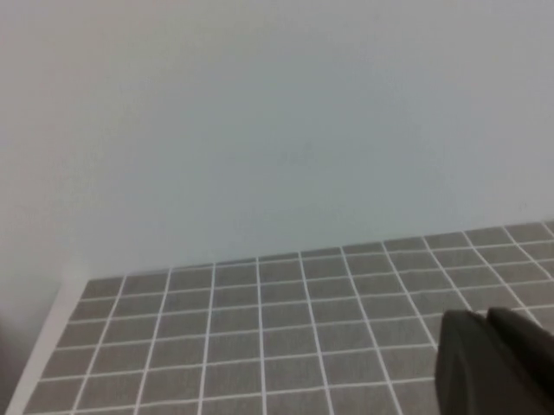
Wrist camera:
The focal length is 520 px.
Does the gap between the lens and the spot at pixel <359, 86> exceed 300 mm?
=> yes
Does the gap between the lens and the spot at pixel <545, 50> exceed 200 mm?
=> yes
Does the gap between the lens and the spot at pixel <63, 277> exceed 800 mm?
=> no
Does the gap between the lens and the spot at pixel <119, 201> exceed 300 mm?
=> yes
Does the gap between the lens and the spot at pixel <488, 309> exceed 630 mm?
=> no
Does the gap between the lens and the spot at pixel <102, 106> exceed 200 mm?
=> yes
Please determine how far apart the spot at pixel <488, 309> and the spot at pixel <63, 277> are. [mm] Tell me briefly.
=> They're about 438 mm apart.
Depth estimate for the spot at pixel <342, 400>, please. [mm] Tell me briefly.
=> About 402 mm from the camera.
